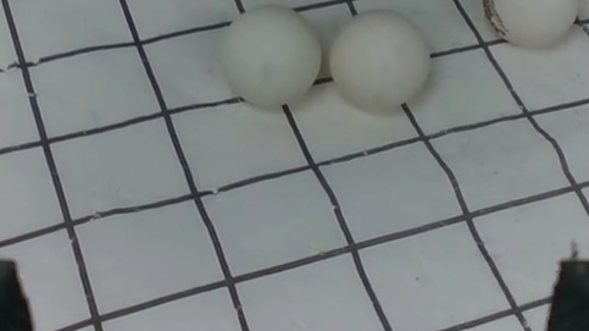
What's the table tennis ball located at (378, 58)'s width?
I'd put it at 4.0 cm.
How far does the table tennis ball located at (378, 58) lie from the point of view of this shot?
Roughly 43.1 cm.
